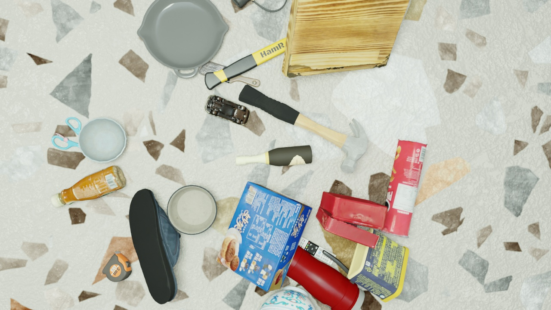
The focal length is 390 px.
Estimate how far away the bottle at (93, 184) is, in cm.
93.0
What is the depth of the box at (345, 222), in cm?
91.7
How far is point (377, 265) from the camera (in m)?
0.90
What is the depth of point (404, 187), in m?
0.93
